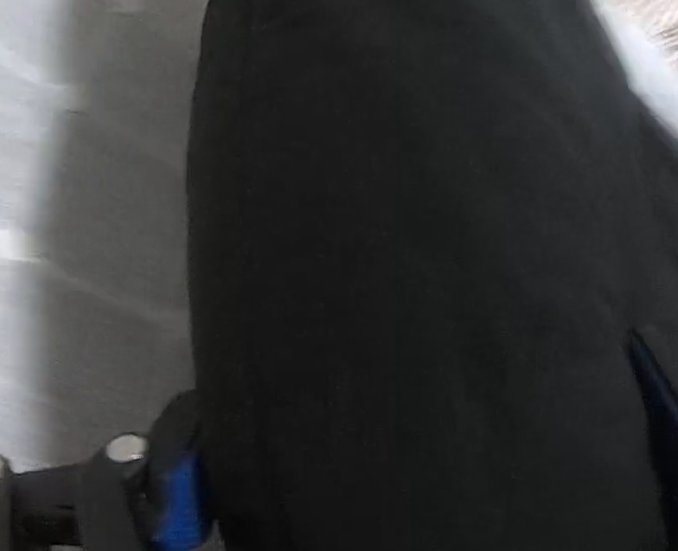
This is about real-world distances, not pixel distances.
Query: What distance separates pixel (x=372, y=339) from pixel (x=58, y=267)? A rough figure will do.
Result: 11 cm
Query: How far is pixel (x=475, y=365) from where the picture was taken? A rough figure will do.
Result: 9 cm
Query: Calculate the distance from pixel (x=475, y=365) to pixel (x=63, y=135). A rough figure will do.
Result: 15 cm
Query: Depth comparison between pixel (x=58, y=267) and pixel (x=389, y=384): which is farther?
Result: pixel (x=58, y=267)
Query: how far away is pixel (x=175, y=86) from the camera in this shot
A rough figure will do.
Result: 20 cm
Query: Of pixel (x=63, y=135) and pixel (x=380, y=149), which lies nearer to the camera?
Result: pixel (x=380, y=149)
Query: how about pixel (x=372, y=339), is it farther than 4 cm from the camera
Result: yes
